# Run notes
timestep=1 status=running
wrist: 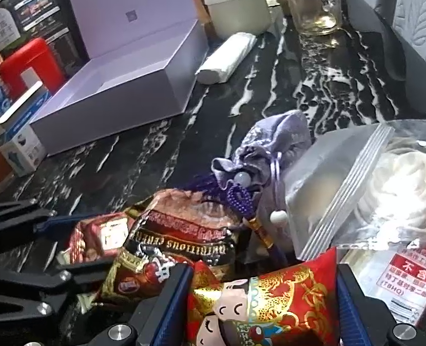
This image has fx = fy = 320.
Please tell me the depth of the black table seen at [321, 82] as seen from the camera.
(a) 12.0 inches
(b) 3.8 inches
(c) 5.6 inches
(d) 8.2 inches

(a)

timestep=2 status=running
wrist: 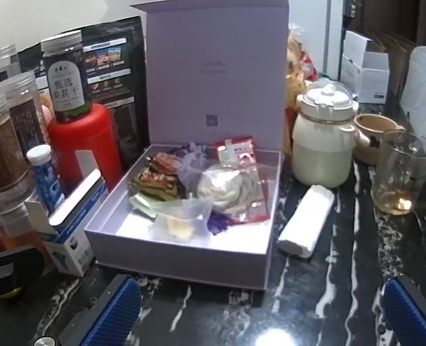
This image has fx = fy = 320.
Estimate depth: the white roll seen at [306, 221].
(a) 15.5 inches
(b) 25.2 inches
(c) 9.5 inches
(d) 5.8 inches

(a)

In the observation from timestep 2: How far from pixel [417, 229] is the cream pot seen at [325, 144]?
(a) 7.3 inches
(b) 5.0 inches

(a)

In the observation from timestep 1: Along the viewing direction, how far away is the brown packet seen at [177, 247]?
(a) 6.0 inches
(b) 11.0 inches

(a)

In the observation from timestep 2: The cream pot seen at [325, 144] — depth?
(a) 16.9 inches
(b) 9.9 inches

(a)

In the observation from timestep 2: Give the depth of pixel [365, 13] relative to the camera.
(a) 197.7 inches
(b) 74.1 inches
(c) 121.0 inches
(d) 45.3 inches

(c)

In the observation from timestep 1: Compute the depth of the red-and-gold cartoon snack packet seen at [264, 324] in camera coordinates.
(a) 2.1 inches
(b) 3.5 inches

(b)

